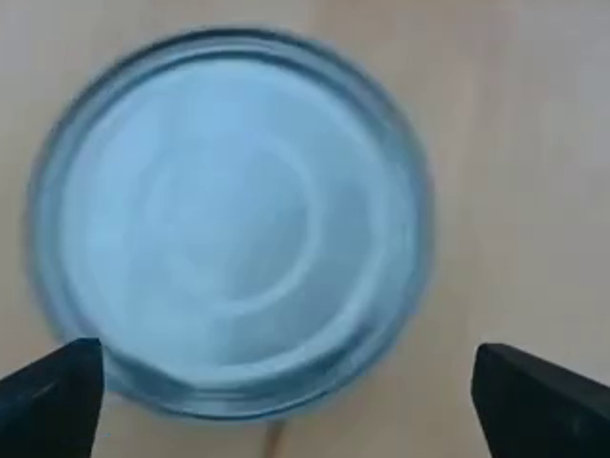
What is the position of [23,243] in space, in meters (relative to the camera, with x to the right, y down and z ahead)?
(-0.076, 0.004, 0.158)

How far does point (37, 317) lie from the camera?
0.504 feet

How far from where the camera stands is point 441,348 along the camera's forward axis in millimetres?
157

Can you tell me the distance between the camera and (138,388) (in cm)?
12.0

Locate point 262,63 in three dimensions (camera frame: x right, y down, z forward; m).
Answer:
(-0.010, -0.036, 0.137)

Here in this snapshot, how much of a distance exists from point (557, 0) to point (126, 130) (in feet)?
0.401

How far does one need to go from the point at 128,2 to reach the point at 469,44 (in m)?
0.095

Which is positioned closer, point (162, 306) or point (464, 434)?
point (162, 306)

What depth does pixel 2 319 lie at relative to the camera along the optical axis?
153mm

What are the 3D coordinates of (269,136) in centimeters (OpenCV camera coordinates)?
(-0.8, -2.0, 13.4)

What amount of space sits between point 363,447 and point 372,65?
0.100 m

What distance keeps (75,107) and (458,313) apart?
0.341 ft

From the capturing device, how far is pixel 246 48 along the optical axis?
138mm

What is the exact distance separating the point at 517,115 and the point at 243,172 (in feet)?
0.265

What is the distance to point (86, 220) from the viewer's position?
127mm

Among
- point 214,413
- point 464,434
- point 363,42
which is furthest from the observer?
point 363,42

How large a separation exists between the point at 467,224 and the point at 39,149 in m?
0.116

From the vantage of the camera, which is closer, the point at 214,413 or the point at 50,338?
the point at 214,413

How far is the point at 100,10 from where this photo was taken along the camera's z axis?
17.5 cm

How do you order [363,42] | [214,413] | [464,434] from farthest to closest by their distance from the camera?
[363,42] → [464,434] → [214,413]

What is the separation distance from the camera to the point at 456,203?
0.542 ft

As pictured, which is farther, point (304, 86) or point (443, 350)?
point (443, 350)

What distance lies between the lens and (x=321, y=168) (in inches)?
5.20
